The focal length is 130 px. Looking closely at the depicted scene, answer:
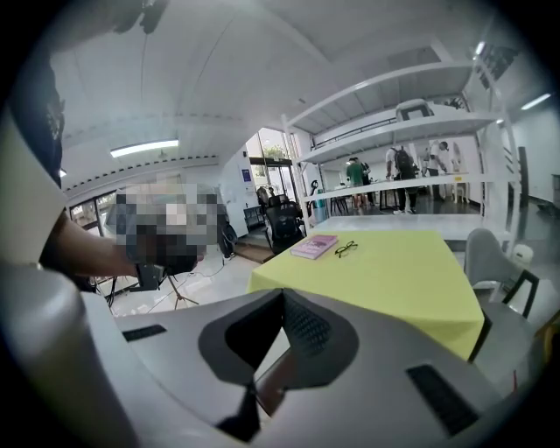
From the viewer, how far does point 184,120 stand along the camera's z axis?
1.583m

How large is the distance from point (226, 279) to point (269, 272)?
6.421 feet

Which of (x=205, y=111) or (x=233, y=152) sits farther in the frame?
(x=233, y=152)

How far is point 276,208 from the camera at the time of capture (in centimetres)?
210.4

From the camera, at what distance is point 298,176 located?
134.3 cm

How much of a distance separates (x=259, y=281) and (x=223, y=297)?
4.908 feet

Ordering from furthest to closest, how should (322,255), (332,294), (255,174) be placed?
1. (255,174)
2. (322,255)
3. (332,294)

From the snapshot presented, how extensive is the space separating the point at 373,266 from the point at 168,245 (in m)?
0.583

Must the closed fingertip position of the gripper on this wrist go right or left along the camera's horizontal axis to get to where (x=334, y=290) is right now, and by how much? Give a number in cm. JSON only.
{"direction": "right", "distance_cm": 16.6}

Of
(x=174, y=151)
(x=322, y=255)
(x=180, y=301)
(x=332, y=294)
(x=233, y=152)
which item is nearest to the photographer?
(x=332, y=294)

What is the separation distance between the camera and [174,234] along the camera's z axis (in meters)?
0.167

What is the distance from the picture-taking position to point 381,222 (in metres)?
1.175

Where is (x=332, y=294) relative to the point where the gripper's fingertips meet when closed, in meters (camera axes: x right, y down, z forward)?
(0.154, 0.156, 0.251)

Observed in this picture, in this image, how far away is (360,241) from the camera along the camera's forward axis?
0.653 m

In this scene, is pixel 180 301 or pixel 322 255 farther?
pixel 180 301

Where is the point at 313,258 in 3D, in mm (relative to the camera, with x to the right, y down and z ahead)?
(142, 156, 590)

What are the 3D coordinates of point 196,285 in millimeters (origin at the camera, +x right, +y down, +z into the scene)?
(-1565, 1108, 2029)

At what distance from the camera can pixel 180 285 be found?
205.5 centimetres

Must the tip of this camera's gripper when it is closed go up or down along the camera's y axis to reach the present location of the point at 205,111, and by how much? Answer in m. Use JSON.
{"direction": "up", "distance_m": 2.019}

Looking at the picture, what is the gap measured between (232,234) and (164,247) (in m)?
3.306

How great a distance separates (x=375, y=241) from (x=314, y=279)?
399mm

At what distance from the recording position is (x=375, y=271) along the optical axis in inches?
15.31

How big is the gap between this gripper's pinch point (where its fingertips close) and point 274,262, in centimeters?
56.9

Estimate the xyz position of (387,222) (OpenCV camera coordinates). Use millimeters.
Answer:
(1055, -20, 1139)

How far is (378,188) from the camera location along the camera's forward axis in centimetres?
88.3

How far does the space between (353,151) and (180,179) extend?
4310 mm

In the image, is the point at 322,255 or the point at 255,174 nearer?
the point at 322,255
